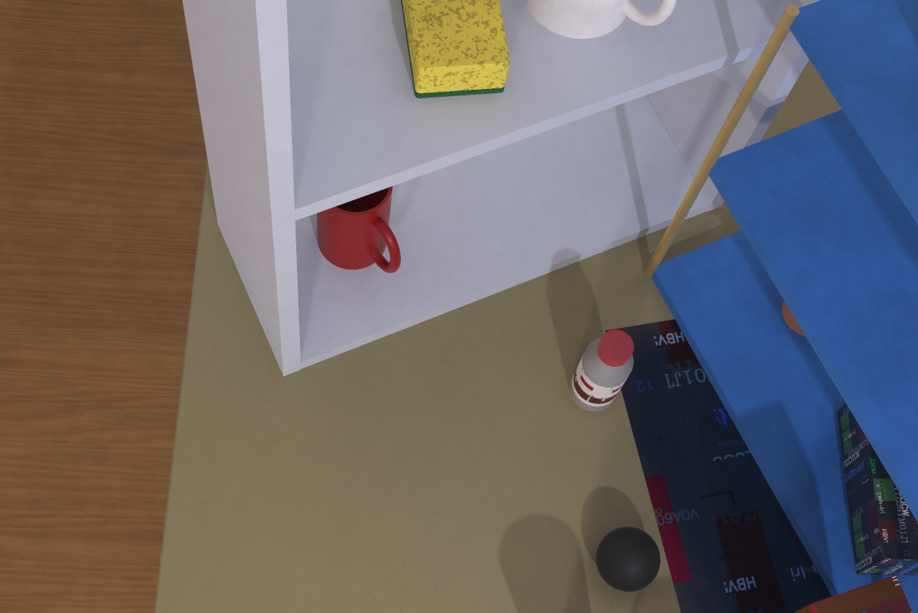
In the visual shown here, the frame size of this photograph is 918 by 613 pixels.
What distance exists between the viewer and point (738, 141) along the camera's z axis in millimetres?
1228

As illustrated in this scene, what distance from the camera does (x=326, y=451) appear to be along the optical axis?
1204mm

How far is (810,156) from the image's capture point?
1113 mm

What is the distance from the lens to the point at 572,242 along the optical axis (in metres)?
1.29

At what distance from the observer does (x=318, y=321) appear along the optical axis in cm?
123.5

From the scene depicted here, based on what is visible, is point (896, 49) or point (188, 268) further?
point (188, 268)

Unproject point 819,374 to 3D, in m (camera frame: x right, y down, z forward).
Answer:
(0.346, 0.065, 1.265)

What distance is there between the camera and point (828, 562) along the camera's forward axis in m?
1.19

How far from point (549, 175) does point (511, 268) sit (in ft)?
0.37

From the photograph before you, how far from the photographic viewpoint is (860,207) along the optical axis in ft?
3.60

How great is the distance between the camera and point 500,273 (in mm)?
1273

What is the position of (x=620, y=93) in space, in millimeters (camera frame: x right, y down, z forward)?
(123, -162, 1003)

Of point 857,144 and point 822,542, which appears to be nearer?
point 857,144

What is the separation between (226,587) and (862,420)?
1.814 ft

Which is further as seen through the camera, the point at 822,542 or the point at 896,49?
the point at 822,542

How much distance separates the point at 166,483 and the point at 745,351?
1170mm

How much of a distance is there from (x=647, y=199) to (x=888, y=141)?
1.499 feet
